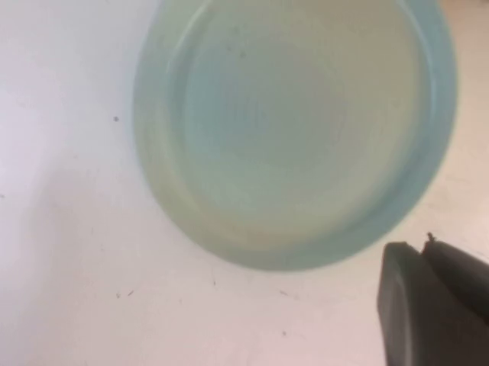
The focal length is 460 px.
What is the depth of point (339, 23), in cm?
26.4
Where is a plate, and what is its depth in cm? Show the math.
Position in the image: (294, 130)
Opposite edges: (135, 135), (449, 135)
Apparent span = 449 - 135 = 314 px
Real span ≈ 20.3 cm
Distance = focal length · real span / apparent span = 460 · 20.3 / 314 = 29.7 cm
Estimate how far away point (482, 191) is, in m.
0.236
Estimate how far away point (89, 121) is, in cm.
35.1
